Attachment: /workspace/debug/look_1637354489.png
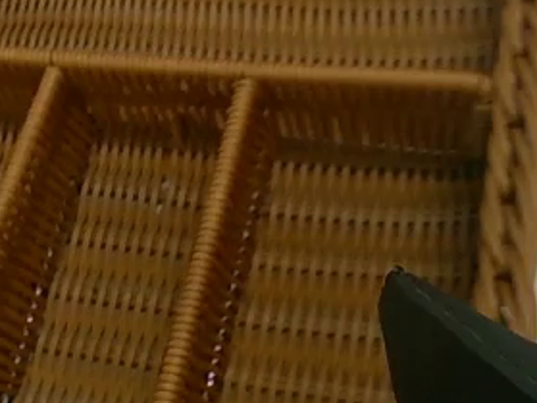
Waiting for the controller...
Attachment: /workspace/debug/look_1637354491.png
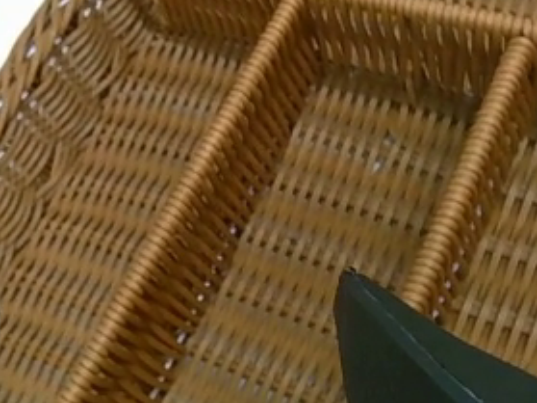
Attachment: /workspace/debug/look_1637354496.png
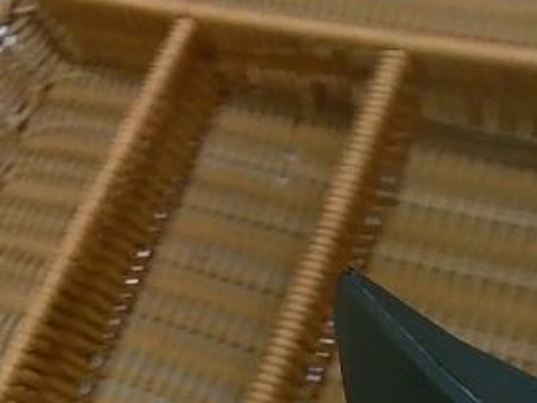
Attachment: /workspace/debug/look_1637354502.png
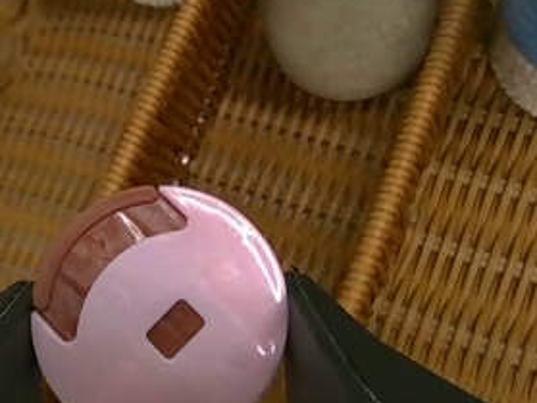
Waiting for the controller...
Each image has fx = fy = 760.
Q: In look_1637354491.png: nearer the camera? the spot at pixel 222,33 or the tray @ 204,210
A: The tray @ 204,210 is in front.
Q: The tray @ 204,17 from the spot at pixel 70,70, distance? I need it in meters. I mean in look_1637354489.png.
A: ~0.086 m
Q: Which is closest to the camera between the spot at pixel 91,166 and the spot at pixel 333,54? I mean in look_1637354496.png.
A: the spot at pixel 333,54
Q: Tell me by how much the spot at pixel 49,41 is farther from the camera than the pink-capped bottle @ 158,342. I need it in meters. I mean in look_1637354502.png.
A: Something like 0.191 m.
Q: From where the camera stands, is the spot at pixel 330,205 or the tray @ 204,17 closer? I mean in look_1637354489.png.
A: It looks like the spot at pixel 330,205 is nearer.
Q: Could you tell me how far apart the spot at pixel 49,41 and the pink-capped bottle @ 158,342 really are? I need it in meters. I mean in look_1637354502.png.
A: 0.226 m
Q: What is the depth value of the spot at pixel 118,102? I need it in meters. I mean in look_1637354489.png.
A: Approximately 0.320 m.
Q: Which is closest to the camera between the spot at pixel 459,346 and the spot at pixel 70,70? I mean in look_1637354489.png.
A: The spot at pixel 459,346 is closer to the camera.
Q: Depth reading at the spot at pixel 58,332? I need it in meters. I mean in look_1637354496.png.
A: About 0.261 m.
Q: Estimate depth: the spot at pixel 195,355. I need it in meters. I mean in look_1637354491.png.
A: Looks like 0.286 m.
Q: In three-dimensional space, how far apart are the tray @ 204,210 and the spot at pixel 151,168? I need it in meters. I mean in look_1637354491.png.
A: Roughly 0.068 m.
